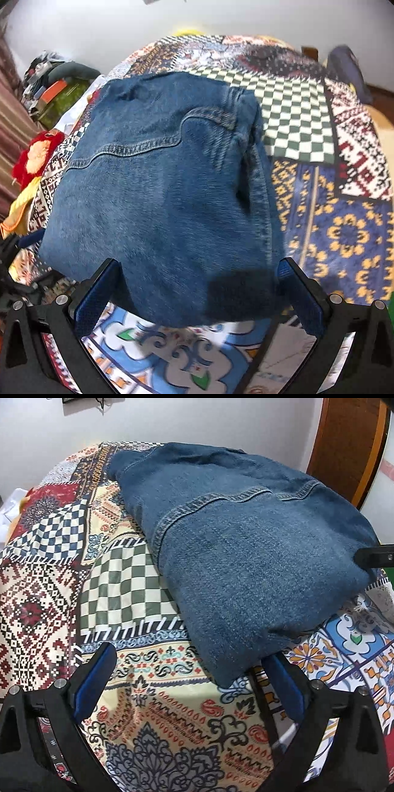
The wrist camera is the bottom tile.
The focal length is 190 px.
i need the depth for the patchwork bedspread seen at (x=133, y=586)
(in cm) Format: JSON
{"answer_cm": 18.4}

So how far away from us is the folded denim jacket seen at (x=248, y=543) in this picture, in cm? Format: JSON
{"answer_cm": 11.6}

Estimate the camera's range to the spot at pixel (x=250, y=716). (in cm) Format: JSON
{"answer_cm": 10.2}

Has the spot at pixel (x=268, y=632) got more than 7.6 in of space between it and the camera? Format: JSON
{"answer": false}

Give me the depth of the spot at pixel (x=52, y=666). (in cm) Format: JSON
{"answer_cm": 16.2}

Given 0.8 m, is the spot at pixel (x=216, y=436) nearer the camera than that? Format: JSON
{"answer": false}

